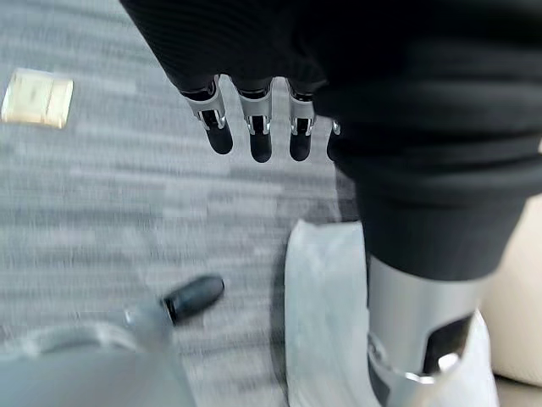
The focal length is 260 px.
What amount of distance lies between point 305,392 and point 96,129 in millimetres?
714

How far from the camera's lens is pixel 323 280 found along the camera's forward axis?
544 mm

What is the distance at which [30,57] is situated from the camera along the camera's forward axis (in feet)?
1.92

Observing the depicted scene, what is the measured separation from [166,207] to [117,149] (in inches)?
6.61

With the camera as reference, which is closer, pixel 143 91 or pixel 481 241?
pixel 481 241

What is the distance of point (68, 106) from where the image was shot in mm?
586

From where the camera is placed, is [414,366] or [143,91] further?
[143,91]

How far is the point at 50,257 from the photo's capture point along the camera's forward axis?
0.52m

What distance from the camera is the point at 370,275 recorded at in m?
0.07

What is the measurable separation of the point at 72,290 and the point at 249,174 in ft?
1.45

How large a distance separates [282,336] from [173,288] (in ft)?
0.87

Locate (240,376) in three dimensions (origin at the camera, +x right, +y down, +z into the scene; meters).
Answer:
(-0.076, 0.333, 0.563)

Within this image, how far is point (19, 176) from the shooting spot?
1.739 ft

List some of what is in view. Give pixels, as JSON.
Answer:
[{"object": "white cushion", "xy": [327, 315]}]

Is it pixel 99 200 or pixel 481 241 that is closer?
pixel 481 241

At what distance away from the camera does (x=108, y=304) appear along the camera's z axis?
522 millimetres

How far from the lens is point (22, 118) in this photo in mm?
554

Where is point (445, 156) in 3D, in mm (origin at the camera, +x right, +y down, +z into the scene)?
(32, -12, 51)
